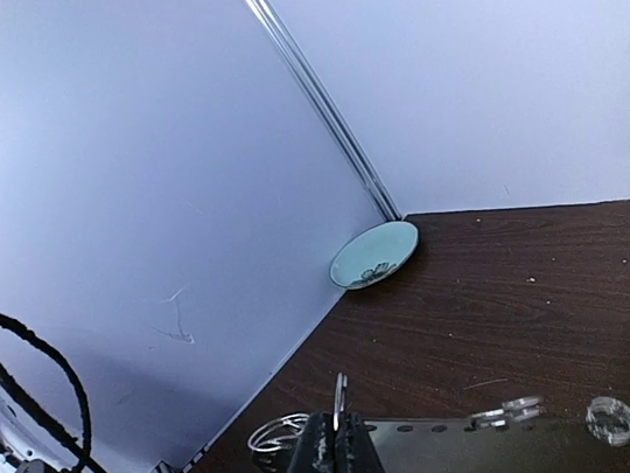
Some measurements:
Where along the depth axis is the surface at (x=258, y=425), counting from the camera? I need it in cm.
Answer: approximately 58.7cm
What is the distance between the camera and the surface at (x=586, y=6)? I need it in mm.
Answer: approximately 358mm
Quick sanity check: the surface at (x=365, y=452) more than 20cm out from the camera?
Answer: no
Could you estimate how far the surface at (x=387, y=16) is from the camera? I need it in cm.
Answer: approximately 57.6cm
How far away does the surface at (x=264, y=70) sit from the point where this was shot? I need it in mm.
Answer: approximately 747mm
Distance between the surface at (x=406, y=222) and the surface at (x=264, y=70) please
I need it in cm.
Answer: approximately 44.3cm
